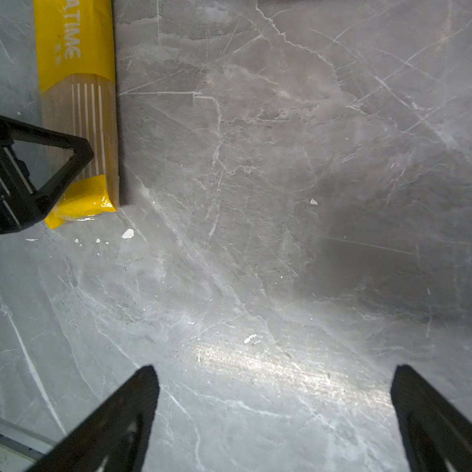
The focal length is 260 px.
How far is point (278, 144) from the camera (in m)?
0.22
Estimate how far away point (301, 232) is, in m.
0.21
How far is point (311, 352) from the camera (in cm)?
19.8
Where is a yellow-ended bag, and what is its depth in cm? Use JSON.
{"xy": [73, 23], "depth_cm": 25.4}
